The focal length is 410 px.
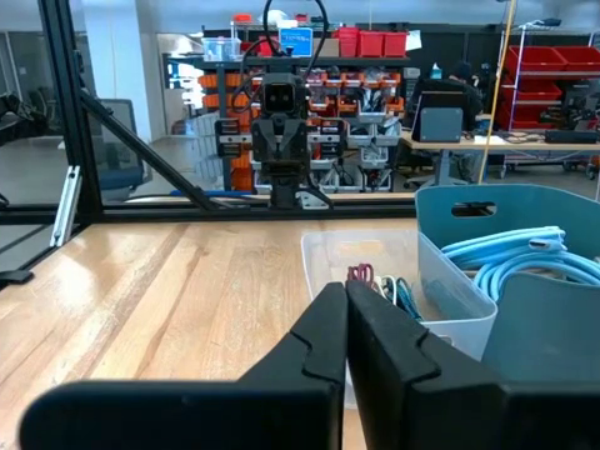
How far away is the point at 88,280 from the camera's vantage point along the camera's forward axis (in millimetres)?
535

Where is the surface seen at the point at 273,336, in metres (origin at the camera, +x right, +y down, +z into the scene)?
(-0.028, 0.115, 0.416)

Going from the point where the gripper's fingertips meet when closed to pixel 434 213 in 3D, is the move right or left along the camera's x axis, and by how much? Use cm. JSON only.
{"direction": "right", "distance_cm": 15.4}

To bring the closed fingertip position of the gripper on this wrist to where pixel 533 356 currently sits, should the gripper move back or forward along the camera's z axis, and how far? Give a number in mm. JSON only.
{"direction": "forward", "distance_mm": 184}

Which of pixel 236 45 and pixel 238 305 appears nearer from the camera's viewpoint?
pixel 238 305

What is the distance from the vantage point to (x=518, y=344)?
0.978 ft

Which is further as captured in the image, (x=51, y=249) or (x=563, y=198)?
(x=51, y=249)

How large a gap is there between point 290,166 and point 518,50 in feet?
12.686

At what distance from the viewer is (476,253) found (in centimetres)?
39.2

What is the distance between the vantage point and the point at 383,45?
6.937 feet

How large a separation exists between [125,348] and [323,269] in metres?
0.275

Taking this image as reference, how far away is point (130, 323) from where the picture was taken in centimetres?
44.0

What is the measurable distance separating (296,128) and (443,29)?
4.196 meters

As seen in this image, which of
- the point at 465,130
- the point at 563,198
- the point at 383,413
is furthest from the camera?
the point at 465,130

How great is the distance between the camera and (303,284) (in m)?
0.525

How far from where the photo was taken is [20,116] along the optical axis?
2.557ft

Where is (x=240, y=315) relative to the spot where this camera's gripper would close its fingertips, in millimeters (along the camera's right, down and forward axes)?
(-78, 83, 344)

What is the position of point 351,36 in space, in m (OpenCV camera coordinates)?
(0.270, -0.977, 2.092)

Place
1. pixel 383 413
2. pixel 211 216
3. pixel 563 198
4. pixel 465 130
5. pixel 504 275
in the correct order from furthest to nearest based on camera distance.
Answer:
pixel 465 130 → pixel 211 216 → pixel 563 198 → pixel 504 275 → pixel 383 413

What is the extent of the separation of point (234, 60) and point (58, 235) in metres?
2.086

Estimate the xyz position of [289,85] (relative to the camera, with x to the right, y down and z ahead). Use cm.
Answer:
(-1.5, -20.0, 57.9)

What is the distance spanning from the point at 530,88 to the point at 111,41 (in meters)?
4.324

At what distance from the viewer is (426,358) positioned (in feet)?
0.208

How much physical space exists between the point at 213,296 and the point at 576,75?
15.110ft

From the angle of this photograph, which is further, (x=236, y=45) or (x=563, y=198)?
(x=236, y=45)

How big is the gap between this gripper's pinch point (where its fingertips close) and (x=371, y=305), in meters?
0.023

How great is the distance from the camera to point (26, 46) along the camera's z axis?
4559mm
